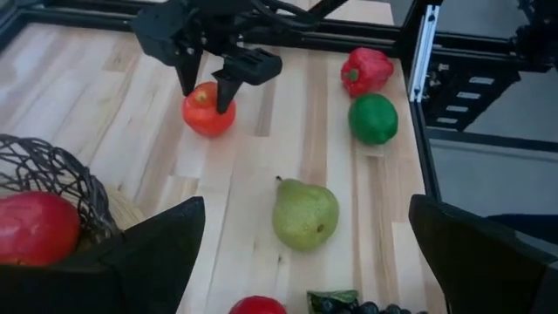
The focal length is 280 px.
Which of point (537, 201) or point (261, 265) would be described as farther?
point (537, 201)

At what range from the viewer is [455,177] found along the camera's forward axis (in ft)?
4.525

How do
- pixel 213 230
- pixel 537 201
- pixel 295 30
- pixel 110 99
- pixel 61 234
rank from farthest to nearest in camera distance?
1. pixel 537 201
2. pixel 295 30
3. pixel 110 99
4. pixel 213 230
5. pixel 61 234

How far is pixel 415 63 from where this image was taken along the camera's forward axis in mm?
481

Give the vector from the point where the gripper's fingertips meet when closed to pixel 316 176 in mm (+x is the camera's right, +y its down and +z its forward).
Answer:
(40, 5, 293)

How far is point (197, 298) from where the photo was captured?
0.314 meters

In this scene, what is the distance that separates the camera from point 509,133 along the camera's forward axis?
154.4 cm

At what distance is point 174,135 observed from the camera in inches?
16.79

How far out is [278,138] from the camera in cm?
43.4

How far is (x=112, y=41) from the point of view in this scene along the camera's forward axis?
52.8cm

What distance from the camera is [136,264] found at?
0.218 feet

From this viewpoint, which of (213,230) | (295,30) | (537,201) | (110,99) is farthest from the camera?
(537,201)

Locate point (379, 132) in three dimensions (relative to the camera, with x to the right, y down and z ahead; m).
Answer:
(0.137, -0.039, 0.396)

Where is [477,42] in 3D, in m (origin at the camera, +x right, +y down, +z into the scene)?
(0.383, -0.230, 0.548)

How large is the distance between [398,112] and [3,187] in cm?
55.2

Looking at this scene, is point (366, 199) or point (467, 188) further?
point (467, 188)

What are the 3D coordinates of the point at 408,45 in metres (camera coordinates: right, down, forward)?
(0.232, -0.208, 0.513)

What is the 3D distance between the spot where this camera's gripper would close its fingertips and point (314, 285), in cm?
25.4

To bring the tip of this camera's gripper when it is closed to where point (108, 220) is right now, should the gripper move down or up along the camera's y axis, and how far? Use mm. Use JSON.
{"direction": "down", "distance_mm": 34}

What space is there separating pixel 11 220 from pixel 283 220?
0.859ft

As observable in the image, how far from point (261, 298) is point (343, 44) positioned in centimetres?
46.2

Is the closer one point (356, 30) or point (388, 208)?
point (388, 208)

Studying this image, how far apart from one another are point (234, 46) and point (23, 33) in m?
0.485

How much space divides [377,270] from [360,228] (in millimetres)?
53

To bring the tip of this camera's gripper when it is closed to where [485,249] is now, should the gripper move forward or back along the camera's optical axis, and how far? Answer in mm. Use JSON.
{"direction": "back", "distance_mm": 39}

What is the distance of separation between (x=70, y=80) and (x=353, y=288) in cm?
54.4

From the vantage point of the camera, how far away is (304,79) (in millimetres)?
502
